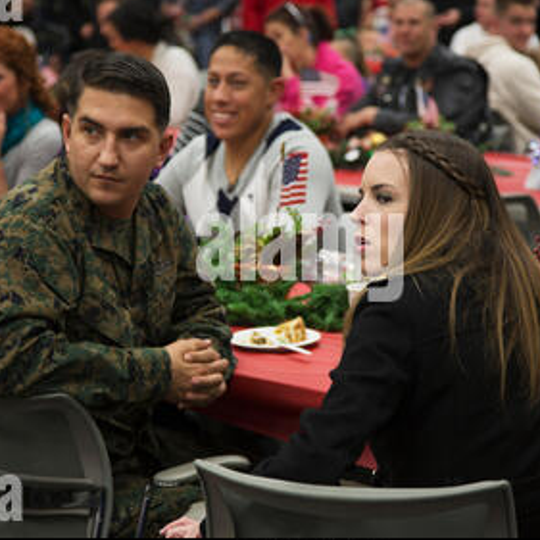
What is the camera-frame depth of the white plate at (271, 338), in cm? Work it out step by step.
Edge pixels: (232, 337), (320, 340)
Physical span parallel to the image plane ≈ 23.5 cm
Span in pixels = √((320 - 232)² + (340 - 337)²) = 88 px
Focal length ≈ 1060 px
Depth = focal length × physical span / span in pixels = 1060 × 23.5 / 88 = 283.1 cm
